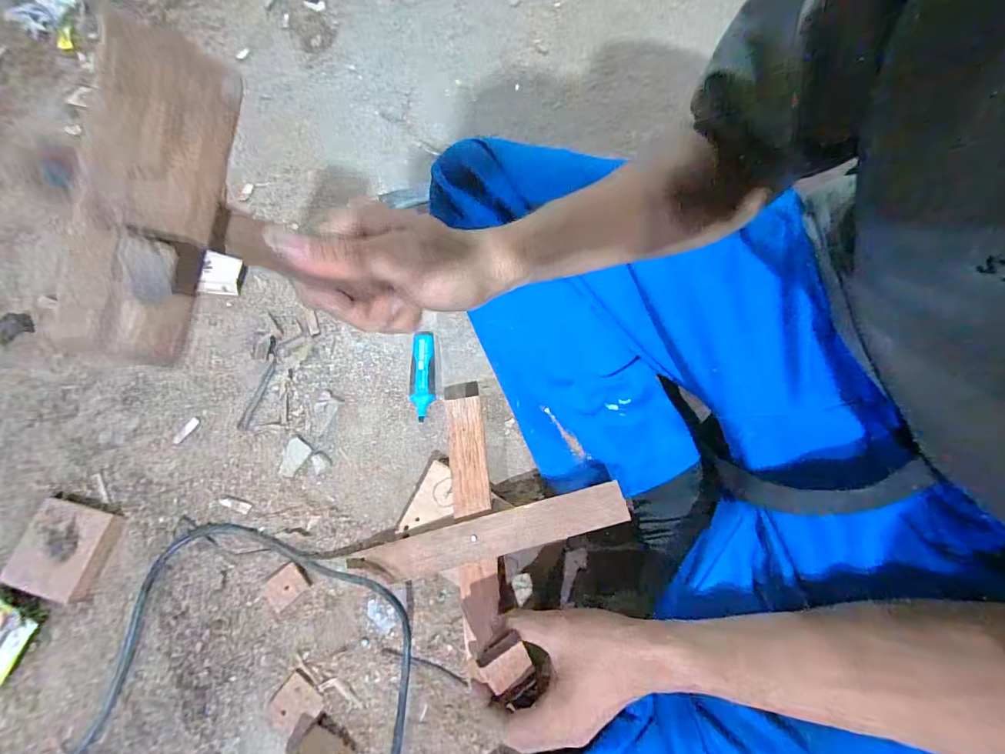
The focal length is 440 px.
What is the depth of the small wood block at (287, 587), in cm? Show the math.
Opposite edges: (266, 603), (302, 570)
Physical size ≈ 4.6 cm
Size in the image = √((302 - 266)² + (603 - 570)²) = 49 px
Distance = focal length · physical size / size in the image = 440 · 4.6 / 49 = 41.3 cm
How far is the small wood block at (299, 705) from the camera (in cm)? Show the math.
Opposite edges: (312, 682), (274, 726)
Physical size ≈ 5.1 cm
Size in the image = √((312 - 274)² + (726 - 682)²) = 58 px
Distance = focal length · physical size / size in the image = 440 · 5.1 / 58 = 38.7 cm
